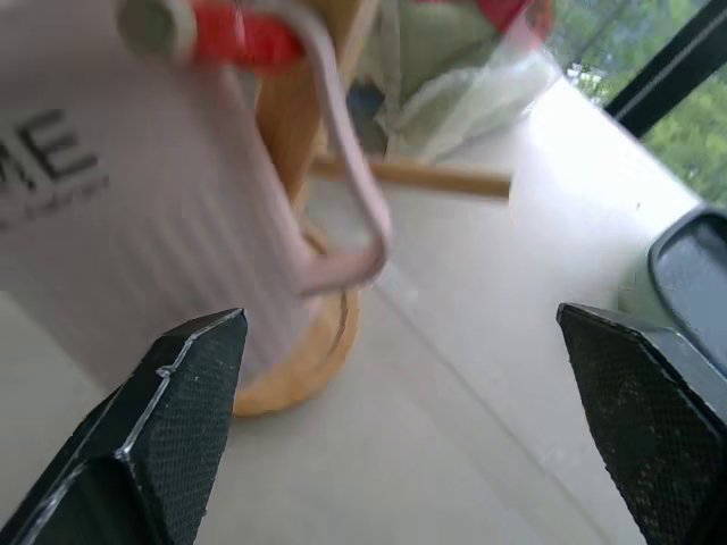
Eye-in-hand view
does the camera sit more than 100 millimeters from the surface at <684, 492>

no

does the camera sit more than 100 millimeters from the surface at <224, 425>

no

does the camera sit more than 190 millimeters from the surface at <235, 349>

no

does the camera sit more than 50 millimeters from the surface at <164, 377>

yes

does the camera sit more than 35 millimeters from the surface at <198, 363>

yes

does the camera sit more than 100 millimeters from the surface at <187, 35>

no

